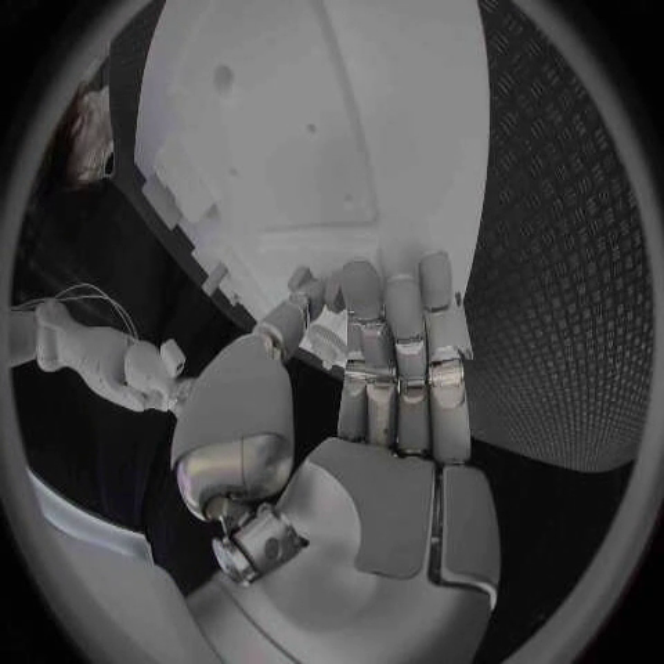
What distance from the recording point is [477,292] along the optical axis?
8.9 cm

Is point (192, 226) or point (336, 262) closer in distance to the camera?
point (336, 262)

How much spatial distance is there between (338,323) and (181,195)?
18.8 centimetres

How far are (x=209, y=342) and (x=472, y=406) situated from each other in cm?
126.7

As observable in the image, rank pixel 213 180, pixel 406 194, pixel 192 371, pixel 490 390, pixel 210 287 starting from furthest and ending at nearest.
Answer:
pixel 192 371, pixel 210 287, pixel 490 390, pixel 213 180, pixel 406 194

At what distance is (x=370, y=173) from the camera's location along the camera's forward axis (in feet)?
0.232

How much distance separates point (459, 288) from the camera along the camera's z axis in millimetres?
89

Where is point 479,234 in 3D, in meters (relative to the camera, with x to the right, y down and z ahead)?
(0.068, -0.037, 0.068)

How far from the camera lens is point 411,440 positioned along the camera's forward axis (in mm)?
79

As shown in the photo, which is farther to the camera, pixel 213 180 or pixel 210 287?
pixel 210 287

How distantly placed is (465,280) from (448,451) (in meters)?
0.070

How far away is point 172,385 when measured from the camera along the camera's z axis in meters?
0.293

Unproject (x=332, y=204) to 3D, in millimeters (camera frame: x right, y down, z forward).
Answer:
(-1, -52, 85)

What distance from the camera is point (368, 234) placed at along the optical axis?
0.320ft

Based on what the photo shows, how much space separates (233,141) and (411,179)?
100 mm

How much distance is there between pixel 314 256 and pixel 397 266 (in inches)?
2.14

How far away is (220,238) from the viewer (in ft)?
0.603

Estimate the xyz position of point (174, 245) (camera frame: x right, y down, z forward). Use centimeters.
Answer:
(-37.2, -16.2, 32.0)

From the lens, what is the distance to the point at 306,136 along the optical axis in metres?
0.063

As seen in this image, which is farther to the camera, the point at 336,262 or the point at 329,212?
the point at 336,262

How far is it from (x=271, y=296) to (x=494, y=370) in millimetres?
246

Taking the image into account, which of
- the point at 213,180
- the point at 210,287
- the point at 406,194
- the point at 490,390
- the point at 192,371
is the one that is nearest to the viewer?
the point at 406,194

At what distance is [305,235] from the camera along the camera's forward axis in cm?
12.3
